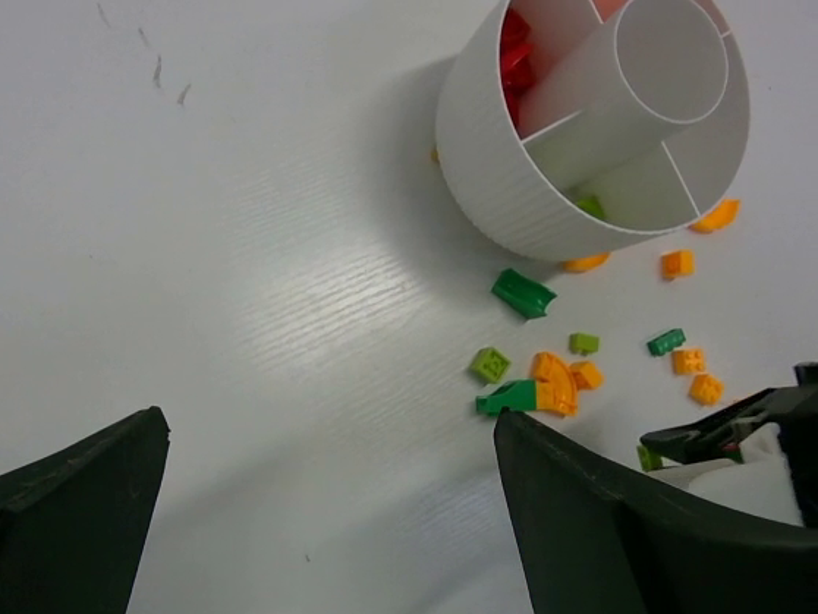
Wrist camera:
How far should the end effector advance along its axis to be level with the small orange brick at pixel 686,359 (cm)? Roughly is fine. That'd be 16 cm.
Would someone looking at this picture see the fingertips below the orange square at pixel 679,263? Yes.
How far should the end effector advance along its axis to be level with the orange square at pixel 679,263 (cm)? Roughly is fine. That'd be 20 cm.
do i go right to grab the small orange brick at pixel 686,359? Yes.
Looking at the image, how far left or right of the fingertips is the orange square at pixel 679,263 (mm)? From here, 224 mm to the right.
